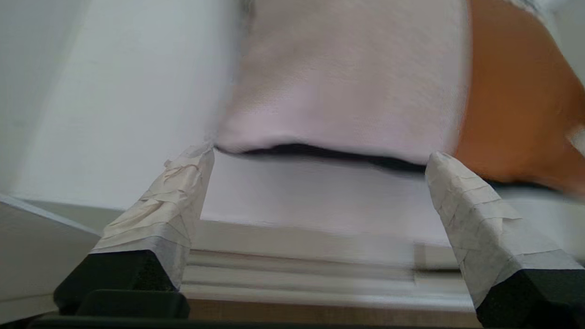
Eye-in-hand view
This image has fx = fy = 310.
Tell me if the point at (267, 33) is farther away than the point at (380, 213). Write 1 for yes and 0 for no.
0
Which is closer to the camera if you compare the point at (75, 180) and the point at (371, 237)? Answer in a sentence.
It looks like the point at (75, 180) is nearer.
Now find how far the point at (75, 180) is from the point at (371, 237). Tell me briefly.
Estimated: 29.1 cm.
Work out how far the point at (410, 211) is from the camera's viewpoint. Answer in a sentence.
That's 35.8 cm.
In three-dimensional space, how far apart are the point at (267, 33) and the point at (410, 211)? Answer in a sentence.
I'd say 25.1 cm.
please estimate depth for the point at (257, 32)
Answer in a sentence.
I'd estimate 27.0 cm.
